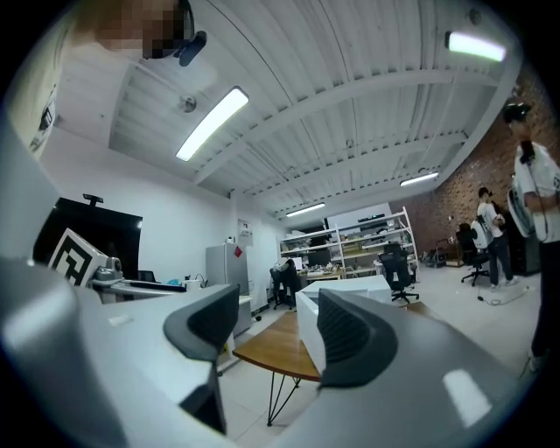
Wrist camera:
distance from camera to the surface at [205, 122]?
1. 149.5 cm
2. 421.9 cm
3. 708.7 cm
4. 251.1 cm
1.
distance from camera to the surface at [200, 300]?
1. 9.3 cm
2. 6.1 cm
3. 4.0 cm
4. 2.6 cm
2.
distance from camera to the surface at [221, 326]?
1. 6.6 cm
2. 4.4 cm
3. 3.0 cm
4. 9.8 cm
1.
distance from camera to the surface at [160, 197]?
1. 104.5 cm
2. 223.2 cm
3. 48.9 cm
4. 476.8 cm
2.
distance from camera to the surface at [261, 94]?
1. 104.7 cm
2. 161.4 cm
2.
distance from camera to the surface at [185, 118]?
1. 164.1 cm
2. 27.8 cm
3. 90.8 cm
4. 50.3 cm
1.
